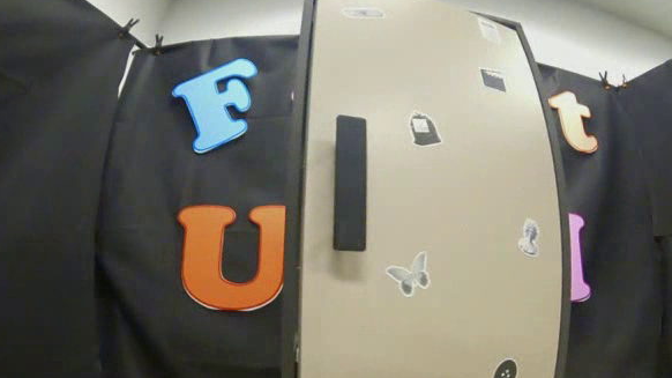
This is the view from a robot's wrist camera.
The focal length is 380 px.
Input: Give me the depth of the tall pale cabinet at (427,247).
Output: 365 millimeters or so.
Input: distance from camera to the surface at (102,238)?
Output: The camera is 882 millimeters from the surface at (102,238).
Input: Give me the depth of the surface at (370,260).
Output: Approximately 338 millimeters.
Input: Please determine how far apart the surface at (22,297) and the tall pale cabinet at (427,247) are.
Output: They're about 876 millimeters apart.
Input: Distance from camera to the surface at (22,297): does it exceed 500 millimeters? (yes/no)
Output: Yes.
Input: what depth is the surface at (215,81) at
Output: Around 1098 millimeters.
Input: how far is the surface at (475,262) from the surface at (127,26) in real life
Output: roughly 1287 millimeters
